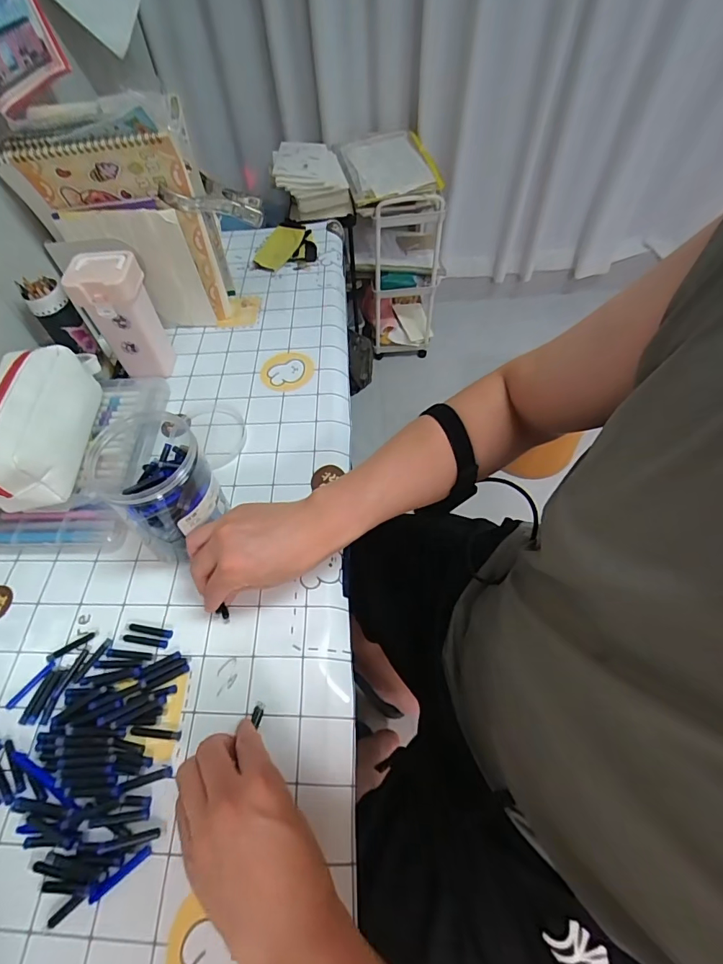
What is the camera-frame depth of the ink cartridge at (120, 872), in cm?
33.9
